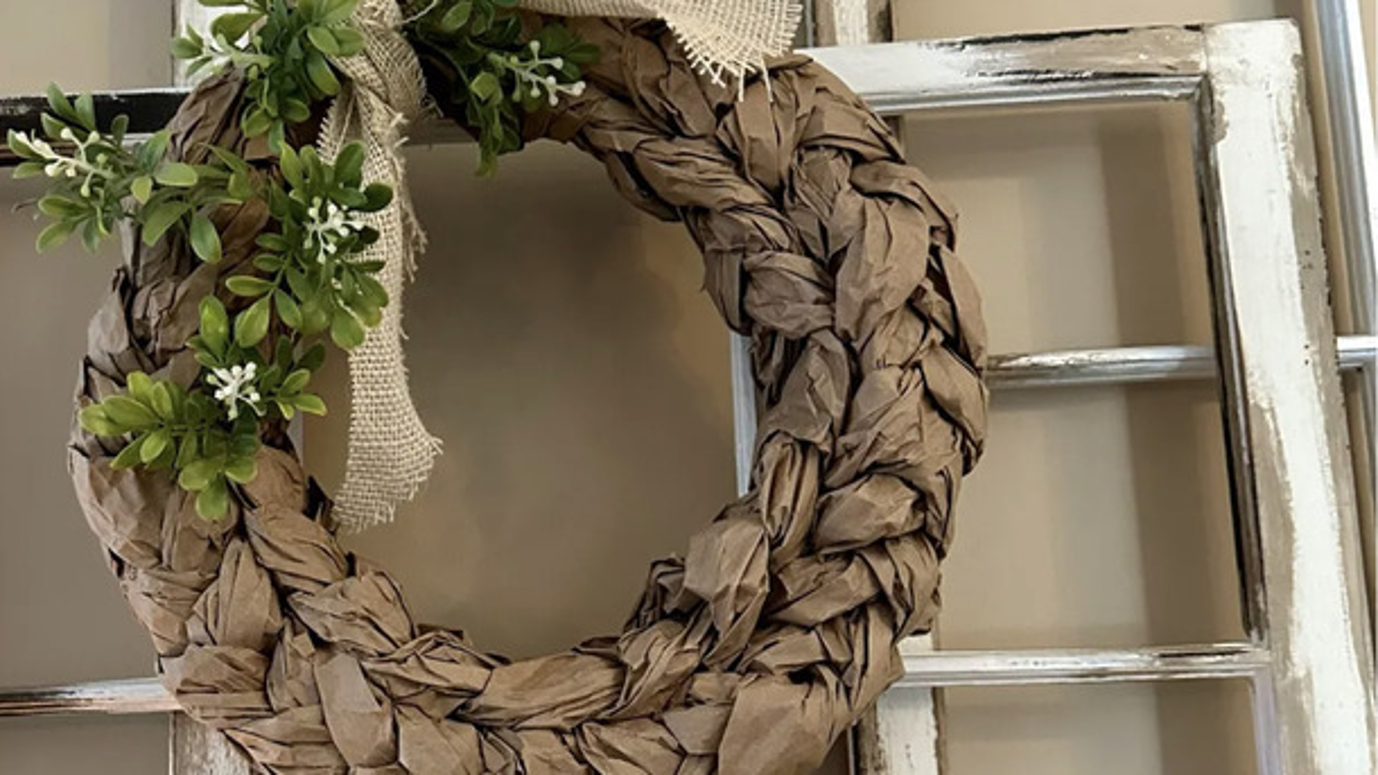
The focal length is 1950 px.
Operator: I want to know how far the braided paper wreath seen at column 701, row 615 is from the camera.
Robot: 35.9 in.
